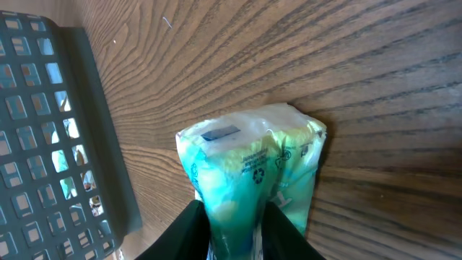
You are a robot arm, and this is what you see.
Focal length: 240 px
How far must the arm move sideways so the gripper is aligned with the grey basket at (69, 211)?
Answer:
Left: 20.6 cm.
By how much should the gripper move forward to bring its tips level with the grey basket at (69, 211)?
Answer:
14.8 cm.
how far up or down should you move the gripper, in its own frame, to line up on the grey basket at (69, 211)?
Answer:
Down: 15.1 cm.
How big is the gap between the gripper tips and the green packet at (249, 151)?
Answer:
3.4 cm.
